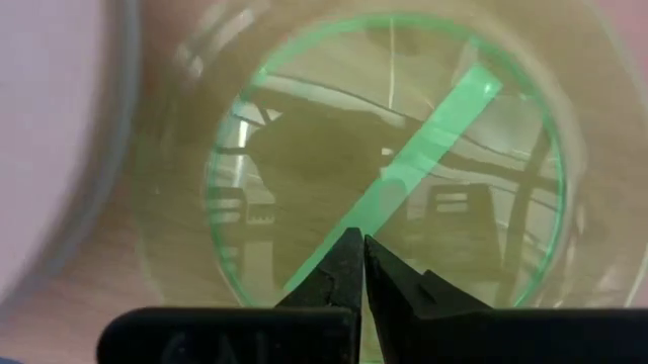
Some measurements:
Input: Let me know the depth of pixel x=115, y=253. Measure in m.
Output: Somewhere near 0.118 meters.
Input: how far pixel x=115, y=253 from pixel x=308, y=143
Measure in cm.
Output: They're about 8.0 centimeters apart.
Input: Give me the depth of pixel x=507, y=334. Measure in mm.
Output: Roughly 36 millimeters.
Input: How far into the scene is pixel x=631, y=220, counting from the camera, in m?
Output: It's about 0.111 meters away.
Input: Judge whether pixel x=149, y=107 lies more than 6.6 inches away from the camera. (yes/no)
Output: no
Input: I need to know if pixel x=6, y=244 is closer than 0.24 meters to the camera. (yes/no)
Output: yes
